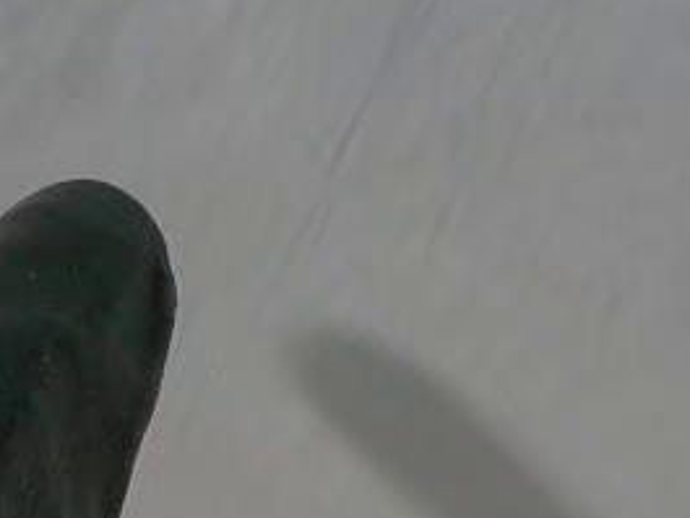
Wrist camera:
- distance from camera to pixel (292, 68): 13 centimeters.
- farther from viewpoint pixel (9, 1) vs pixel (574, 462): Pixel (574, 462).
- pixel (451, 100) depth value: 14 centimeters.
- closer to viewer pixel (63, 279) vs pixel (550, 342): Pixel (63, 279).
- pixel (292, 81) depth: 13 centimeters.
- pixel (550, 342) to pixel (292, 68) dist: 7 centimeters.
